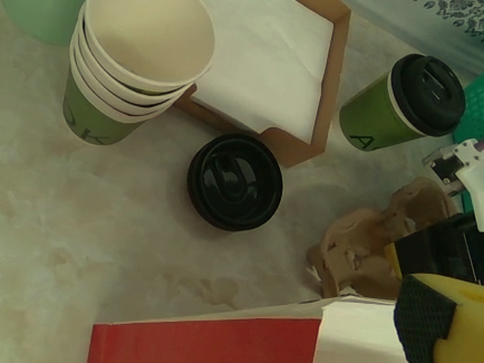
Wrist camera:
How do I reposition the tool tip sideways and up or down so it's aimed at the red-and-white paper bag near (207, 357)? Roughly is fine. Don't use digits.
Right by one centimetre / down by nine centimetres
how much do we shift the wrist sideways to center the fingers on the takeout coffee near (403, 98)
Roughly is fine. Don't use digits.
Right by twenty-two centimetres
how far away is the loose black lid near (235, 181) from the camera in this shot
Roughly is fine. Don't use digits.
Forty-two centimetres
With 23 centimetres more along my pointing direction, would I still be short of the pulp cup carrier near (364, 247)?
Yes
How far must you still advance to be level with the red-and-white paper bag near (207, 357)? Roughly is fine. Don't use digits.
Five centimetres
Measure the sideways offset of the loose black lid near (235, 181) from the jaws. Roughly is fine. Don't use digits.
Right by five centimetres
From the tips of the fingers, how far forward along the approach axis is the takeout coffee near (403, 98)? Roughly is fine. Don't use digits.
Thirty-three centimetres
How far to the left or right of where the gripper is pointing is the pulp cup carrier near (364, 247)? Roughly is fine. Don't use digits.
Right by nineteen centimetres
